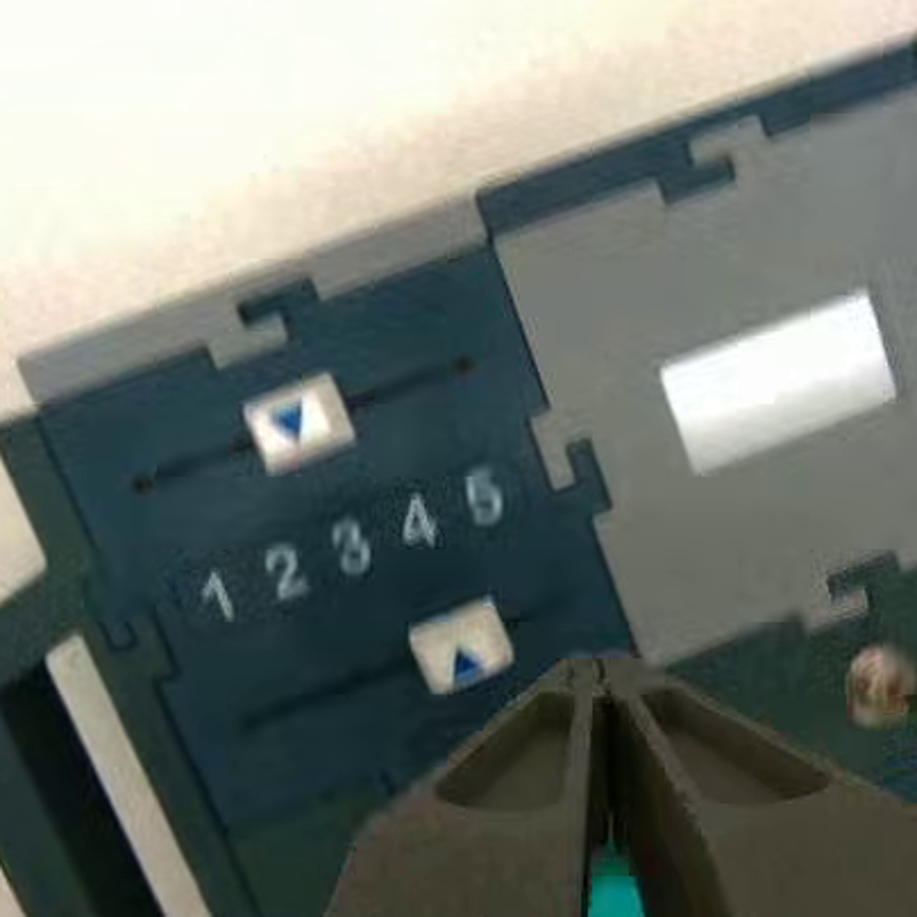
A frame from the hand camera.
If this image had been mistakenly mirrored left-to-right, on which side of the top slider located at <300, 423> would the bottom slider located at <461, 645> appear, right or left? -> left
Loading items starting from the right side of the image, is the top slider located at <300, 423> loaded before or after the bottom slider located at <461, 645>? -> after
